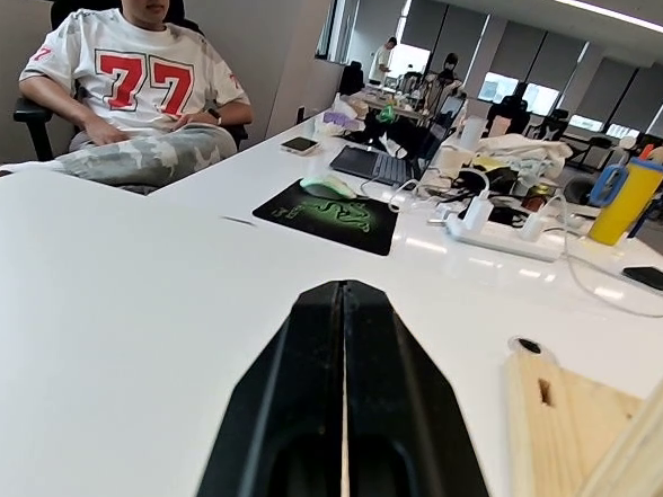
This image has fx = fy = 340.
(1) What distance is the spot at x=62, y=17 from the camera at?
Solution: 1.262 m
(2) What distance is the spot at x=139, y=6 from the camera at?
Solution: 1.123 m
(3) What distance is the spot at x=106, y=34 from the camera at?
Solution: 1.157 m
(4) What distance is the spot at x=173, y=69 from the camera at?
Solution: 1.237 m
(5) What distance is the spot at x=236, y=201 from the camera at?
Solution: 0.621 m
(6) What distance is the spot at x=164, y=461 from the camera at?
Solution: 0.213 m
